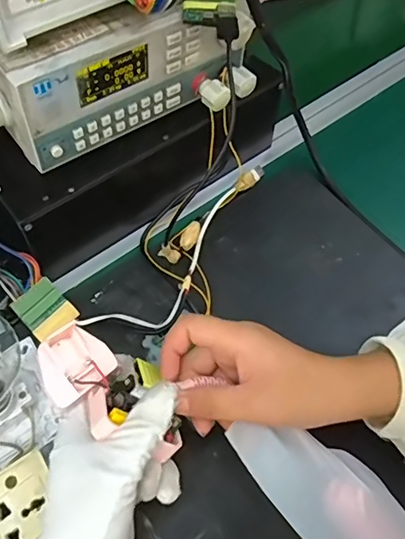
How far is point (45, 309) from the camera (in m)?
0.42
